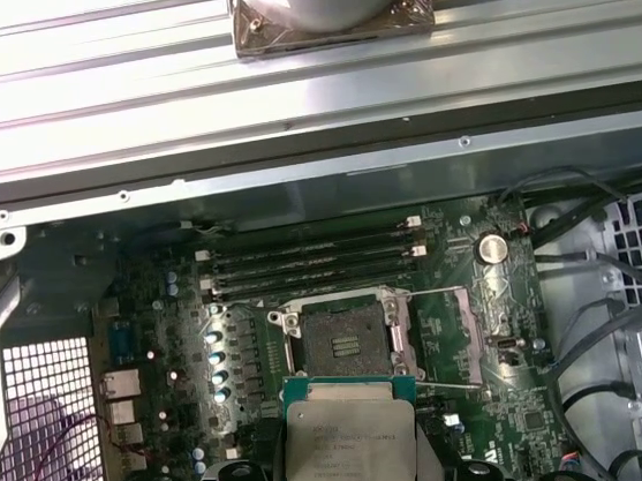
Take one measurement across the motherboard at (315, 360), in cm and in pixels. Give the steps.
Actual span ≈ 30.1 cm
Opposite edges: (104, 383), (545, 336)
Span in pixels = √((545 - 104)² + (383 - 336)²) = 443 px
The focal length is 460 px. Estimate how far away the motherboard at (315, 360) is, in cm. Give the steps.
Depth = focal length · actual span / span in pixels = 460 · 30.1 / 443 = 31.3 cm
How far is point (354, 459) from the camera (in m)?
0.152
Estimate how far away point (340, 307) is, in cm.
32.4
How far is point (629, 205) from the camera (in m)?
0.309
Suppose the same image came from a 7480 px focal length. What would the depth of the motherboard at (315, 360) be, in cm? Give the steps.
Depth = focal length · actual span / span in pixels = 7480 · 30.1 / 443 = 508.2 cm
